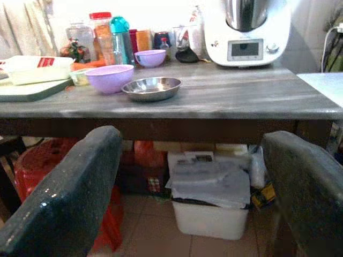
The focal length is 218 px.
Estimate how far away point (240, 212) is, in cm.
85.5
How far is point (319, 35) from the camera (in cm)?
93.9
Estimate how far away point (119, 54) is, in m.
0.806
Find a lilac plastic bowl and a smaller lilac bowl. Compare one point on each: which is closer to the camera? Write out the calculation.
Lilac plastic bowl: pixel (110, 78), depth ~ 57.1 cm
Smaller lilac bowl: pixel (150, 56), depth ~ 89.7 cm
Compare the depths: 57.1 < 89.7
Closer to the camera: lilac plastic bowl
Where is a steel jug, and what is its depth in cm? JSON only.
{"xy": [246, 29], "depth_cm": 76.0}
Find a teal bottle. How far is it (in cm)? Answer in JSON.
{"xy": [120, 32], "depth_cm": 82.5}
